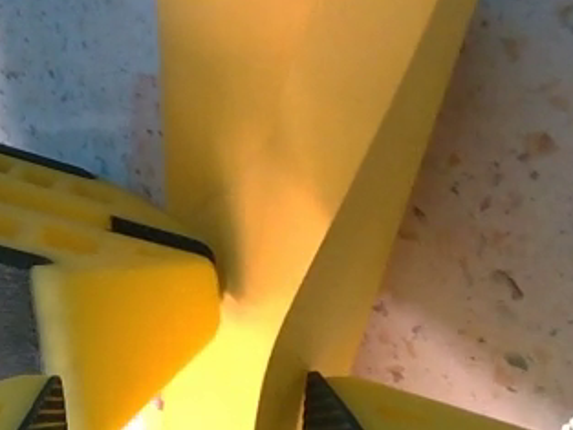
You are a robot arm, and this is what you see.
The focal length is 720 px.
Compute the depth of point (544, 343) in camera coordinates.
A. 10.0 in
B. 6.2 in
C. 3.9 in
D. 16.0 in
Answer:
C
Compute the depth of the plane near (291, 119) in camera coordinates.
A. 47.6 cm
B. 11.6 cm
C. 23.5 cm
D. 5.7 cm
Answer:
B
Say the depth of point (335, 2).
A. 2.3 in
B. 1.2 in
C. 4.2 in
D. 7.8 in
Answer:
C
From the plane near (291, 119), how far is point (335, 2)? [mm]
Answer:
20 mm
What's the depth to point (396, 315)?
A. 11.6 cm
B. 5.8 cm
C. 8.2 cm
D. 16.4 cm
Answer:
A
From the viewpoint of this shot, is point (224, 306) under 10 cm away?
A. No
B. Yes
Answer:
A
